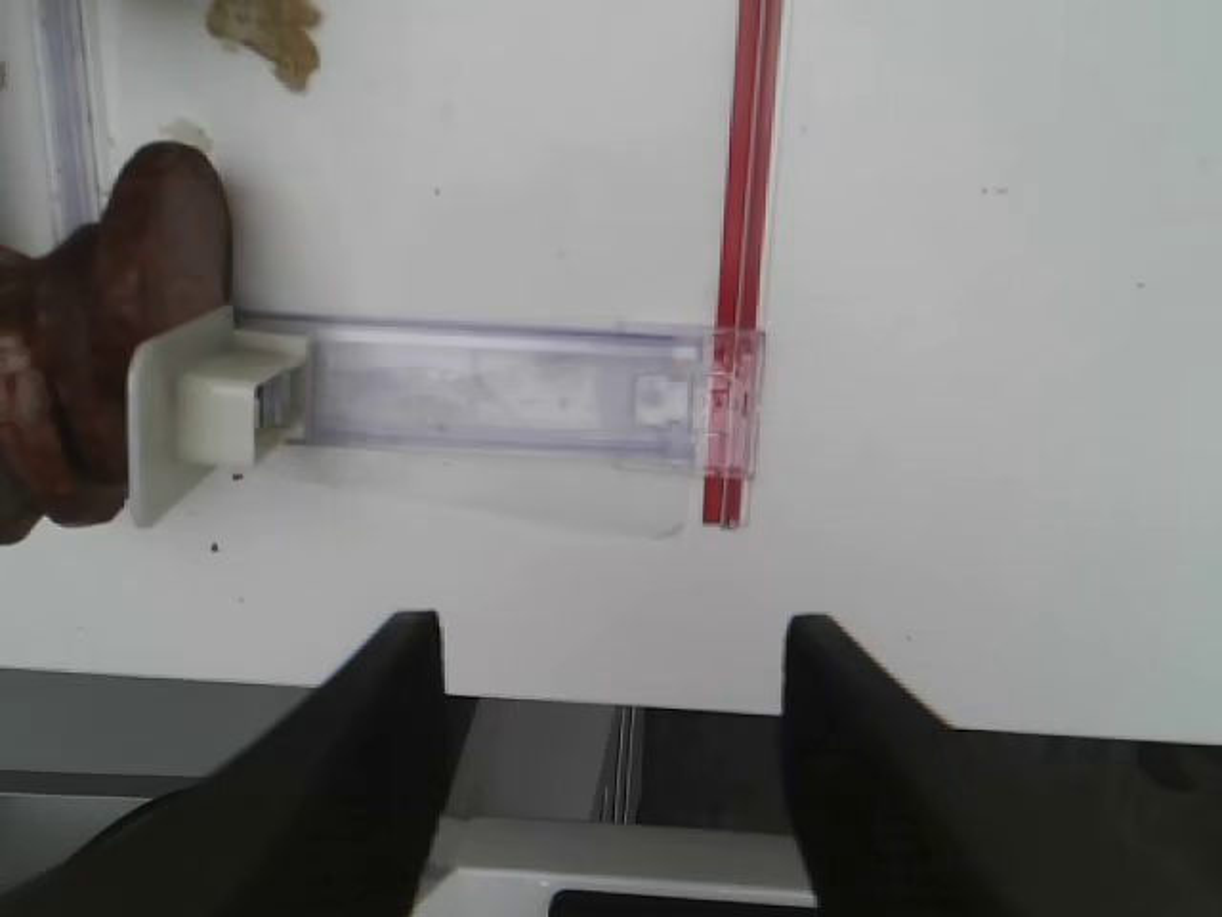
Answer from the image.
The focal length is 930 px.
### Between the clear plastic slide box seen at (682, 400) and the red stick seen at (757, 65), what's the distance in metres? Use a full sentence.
The estimated distance from the red stick seen at (757, 65) to the clear plastic slide box seen at (682, 400) is 0.081 m.

